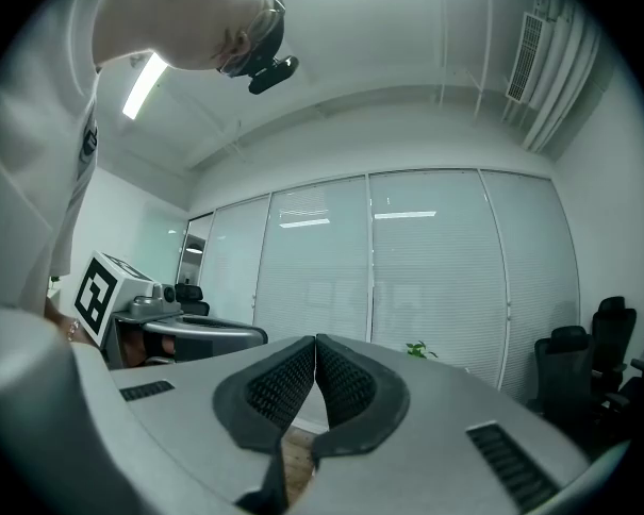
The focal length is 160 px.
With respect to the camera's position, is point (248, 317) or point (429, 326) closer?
point (429, 326)

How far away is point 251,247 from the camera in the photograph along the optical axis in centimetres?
165.3

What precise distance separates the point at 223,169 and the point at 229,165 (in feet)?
0.529

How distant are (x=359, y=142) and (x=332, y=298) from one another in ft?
5.345

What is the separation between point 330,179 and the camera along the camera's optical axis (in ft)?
4.890

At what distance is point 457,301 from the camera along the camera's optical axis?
3.060 ft

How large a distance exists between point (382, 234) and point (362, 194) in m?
0.423

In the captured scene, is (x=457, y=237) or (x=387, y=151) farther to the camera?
(x=387, y=151)

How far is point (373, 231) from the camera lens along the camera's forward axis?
4.144ft

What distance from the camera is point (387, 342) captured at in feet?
3.424

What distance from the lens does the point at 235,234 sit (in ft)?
5.886

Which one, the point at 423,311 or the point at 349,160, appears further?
the point at 349,160

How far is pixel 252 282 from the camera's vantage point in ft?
5.064

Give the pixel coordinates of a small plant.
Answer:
[417,352]

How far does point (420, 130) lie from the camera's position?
128.6 cm

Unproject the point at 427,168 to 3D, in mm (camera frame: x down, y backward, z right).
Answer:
(-799, -1193, 956)

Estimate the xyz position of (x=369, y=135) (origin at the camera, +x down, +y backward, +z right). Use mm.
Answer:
(-1337, -1475, 531)

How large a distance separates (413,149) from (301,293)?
1.735 metres
